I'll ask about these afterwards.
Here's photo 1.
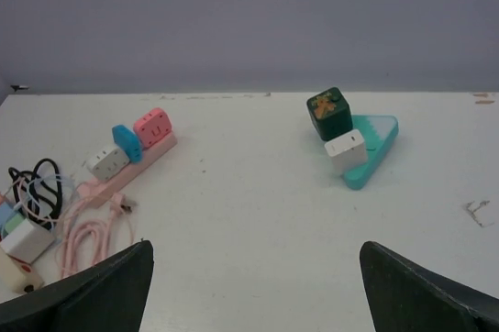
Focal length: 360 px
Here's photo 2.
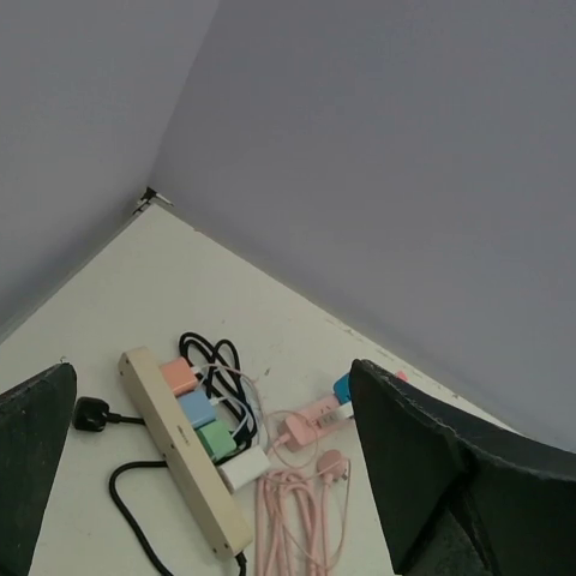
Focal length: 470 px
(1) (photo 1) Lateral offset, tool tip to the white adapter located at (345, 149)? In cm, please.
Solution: Roughly 12.6 centimeters to the right for the white adapter located at (345, 149).
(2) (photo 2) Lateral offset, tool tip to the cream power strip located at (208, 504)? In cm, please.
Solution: Around 2.3 centimeters to the left.
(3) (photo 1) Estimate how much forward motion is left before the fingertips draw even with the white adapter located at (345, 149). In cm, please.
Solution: 32.0 centimeters.
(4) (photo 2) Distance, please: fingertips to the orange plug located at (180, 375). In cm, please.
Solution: Looks like 43.6 centimeters.
